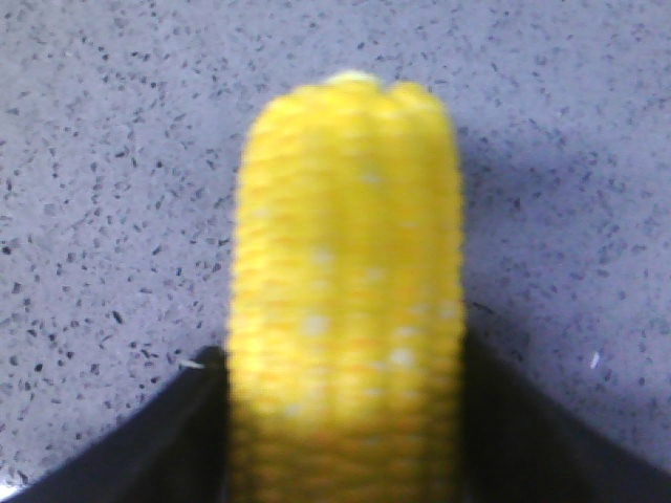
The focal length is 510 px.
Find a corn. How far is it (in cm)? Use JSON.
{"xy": [346, 322], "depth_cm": 8.9}
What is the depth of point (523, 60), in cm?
16.3
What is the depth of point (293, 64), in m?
0.153
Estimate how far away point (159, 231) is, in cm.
13.8
